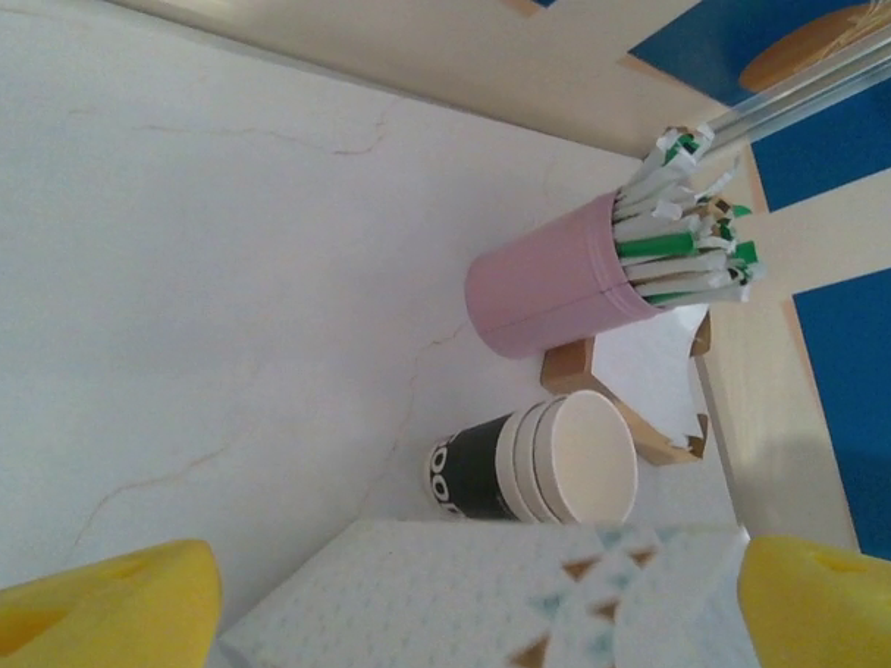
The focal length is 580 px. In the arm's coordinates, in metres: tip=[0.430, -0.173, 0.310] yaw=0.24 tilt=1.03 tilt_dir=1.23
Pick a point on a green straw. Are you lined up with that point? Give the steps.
Green straw: pixel (678, 242)
Where the gripper would land, going straight down: (103, 568)
Offset right in the image ≈ 0.238 m
Offset up in the image ≈ 0.187 m
Image right, in the arm's axes = (cos(yaw), sin(yaw)) = (cos(0.24), sin(0.24)) = (0.971, 0.238)
Image up, in the arm's axes = (-sin(yaw), cos(yaw)) = (-0.238, 0.971)
Move = offset right · image right + offset up · image up = 0.238 · (0.971, 0.238) + 0.187 · (-0.238, 0.971) = (0.187, 0.238) m
Goal = tip + move = (0.430, -0.173) + (0.187, 0.238) = (0.617, 0.065) m
Distance to move = √(0.187² + 0.238²) = 0.303 m
Lined up (within 0.02 m)? 0.303 ≥ 0.02, so no
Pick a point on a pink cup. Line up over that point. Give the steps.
Pink cup: pixel (554, 287)
Where the gripper would land, going straight down: (103, 568)
Offset right in the image ≈ 0.248 m
Offset up in the image ≈ 0.202 m
Image right, in the arm's axes = (cos(yaw), sin(yaw)) = (cos(0.24), sin(0.24)) = (0.971, 0.238)
Image up, in the arm's axes = (-sin(yaw), cos(yaw)) = (-0.238, 0.971)
Move = offset right · image right + offset up · image up = 0.248 · (0.971, 0.238) + 0.202 · (-0.238, 0.971) = (0.193, 0.255) m
Goal = tip + move = (0.430, -0.173) + (0.193, 0.255) = (0.623, 0.082) m
Distance to move = √(0.193² + 0.255²) = 0.320 m
Lined up already (within 0.02 m)? 0.320 ≥ 0.02, so no
